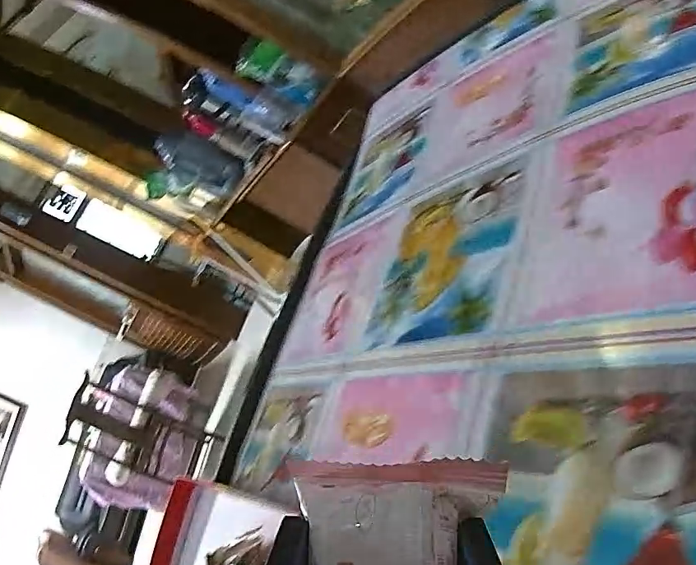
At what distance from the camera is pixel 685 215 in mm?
168

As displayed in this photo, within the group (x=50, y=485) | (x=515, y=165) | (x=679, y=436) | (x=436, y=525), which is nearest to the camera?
(x=436, y=525)

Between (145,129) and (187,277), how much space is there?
1.956m

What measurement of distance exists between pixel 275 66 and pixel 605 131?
1321 millimetres

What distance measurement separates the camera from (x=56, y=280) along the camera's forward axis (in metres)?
4.313

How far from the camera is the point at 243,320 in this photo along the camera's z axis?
4.013 metres

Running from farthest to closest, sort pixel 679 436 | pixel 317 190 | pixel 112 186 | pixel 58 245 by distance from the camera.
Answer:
pixel 58 245
pixel 112 186
pixel 317 190
pixel 679 436

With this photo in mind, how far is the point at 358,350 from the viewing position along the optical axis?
342 mm

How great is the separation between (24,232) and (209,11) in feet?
8.824

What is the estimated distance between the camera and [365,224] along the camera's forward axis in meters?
0.452

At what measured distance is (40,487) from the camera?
3753mm

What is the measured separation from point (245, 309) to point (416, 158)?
147.12 inches

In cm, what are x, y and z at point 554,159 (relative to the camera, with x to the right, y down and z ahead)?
(11.2, -7.3, 26.2)

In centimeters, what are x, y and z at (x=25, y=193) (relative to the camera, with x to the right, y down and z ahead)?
(-256.8, -86.5, 345.3)

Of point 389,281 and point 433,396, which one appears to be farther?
point 389,281

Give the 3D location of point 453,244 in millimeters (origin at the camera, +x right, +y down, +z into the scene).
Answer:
(64, -24, 307)

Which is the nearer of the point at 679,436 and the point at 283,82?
the point at 679,436

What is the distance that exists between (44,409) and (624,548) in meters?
5.054

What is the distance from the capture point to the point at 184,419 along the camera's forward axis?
3.176 metres

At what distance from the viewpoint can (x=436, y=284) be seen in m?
0.301

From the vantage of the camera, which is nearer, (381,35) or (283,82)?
(381,35)

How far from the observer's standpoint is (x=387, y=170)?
48.2 centimetres

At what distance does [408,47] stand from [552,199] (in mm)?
1144
